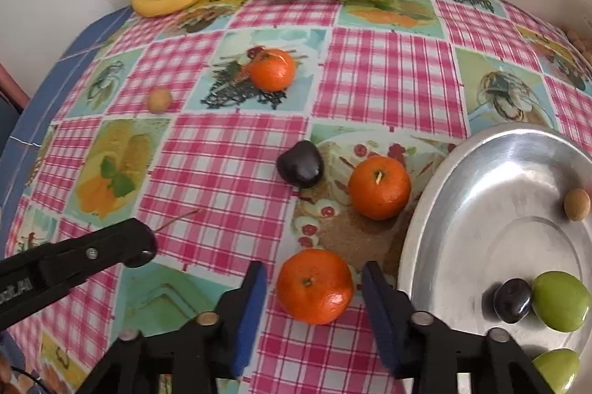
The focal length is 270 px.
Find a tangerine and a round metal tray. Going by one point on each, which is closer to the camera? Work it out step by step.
Tangerine: pixel (315, 286), depth ≈ 12.1 cm
Round metal tray: pixel (511, 183), depth ≈ 15.9 cm
Compare the depths: 12.1 < 15.9
Closer: tangerine
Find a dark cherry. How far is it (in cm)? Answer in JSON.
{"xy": [513, 300], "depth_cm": 11.6}
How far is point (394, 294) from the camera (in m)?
0.092
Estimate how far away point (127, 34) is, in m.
0.316
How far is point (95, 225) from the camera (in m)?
0.184
